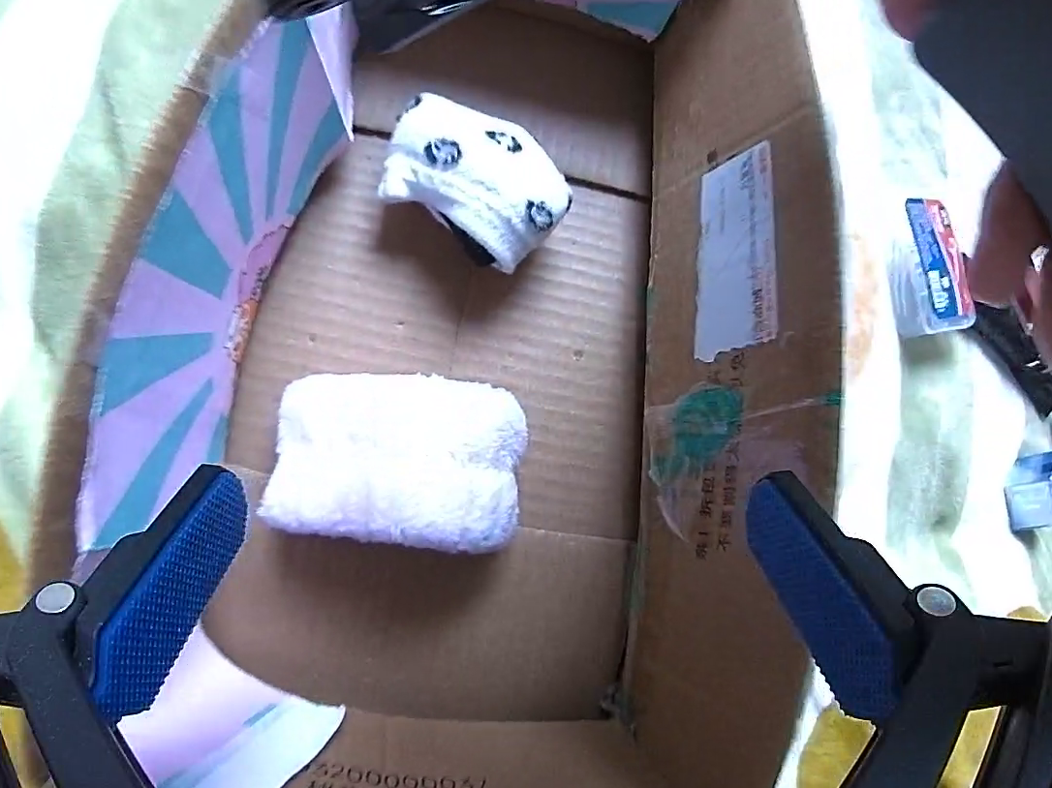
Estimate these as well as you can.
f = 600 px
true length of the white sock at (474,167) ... 2.6 inches
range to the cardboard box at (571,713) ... 7.0 inches
